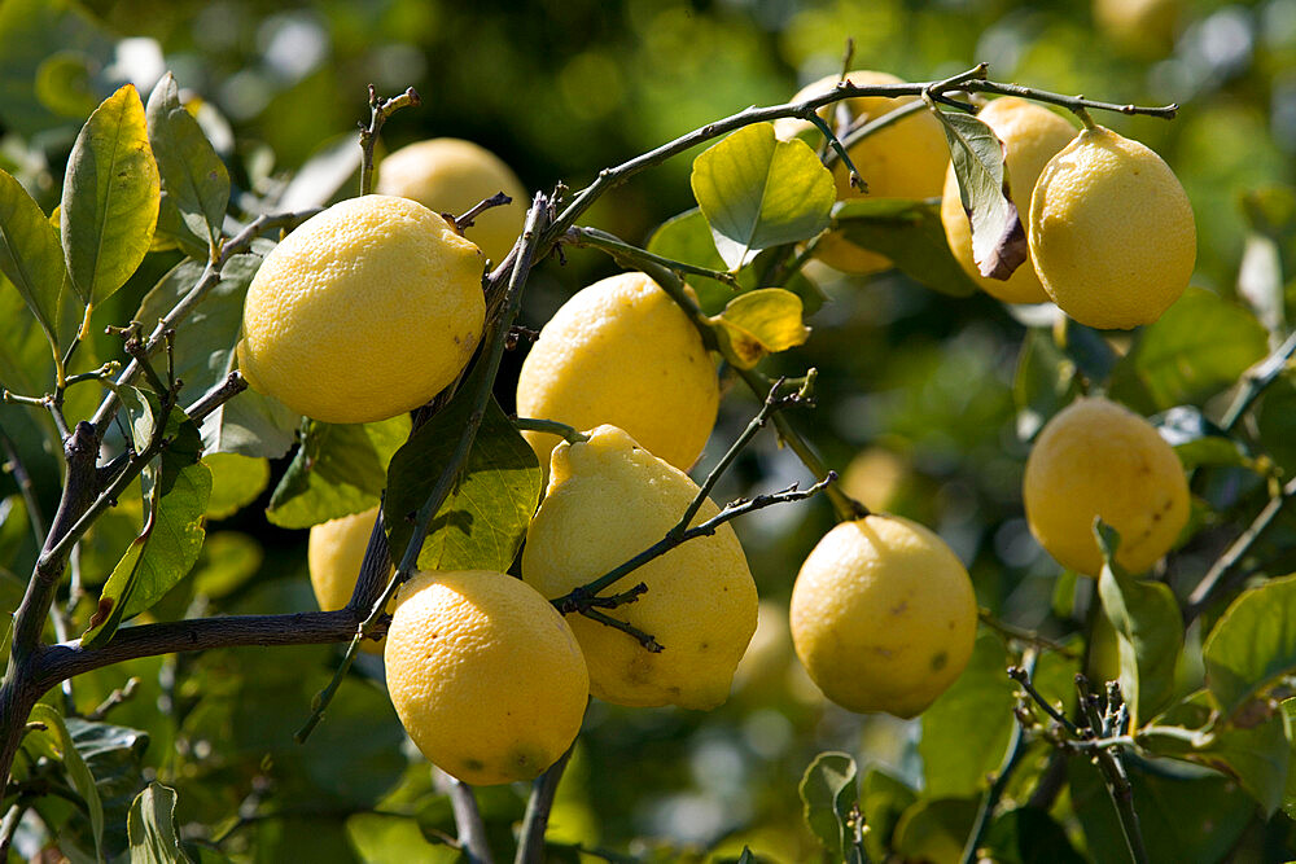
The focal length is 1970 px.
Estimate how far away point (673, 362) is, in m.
0.621
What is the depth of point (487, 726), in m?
0.520
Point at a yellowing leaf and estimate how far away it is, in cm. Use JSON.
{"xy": [760, 325], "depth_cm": 61.9}
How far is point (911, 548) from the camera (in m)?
0.661
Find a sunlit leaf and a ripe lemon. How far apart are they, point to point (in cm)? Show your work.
Sunlit leaf: pixel (160, 531), depth ≈ 55.7 cm
Ripe lemon: pixel (678, 582), depth ≈ 56.0 cm
Offset in the image plane ≈ 14.8 cm
Depth offset = 56.0 - 55.7 = 0.3 cm
Straight-line distance = √(offset in the image plane² + depth offset²) = √(14.8² + 0.3²) = 14.8 cm
